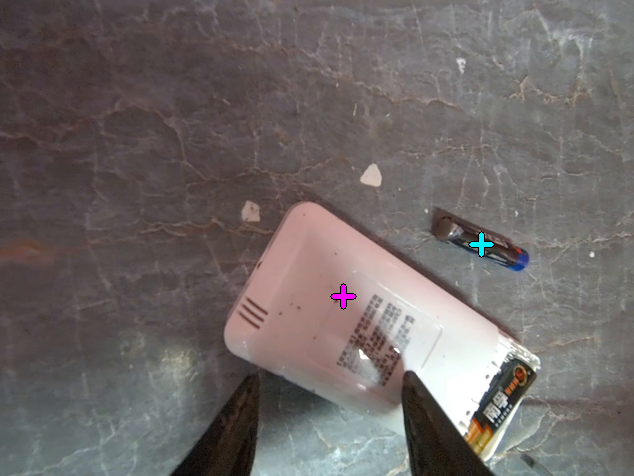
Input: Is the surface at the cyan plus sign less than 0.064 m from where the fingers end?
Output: nope
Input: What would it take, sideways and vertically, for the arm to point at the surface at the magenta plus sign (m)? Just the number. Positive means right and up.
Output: +0.006, +0.030
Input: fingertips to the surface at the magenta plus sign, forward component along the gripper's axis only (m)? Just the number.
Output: 0.011
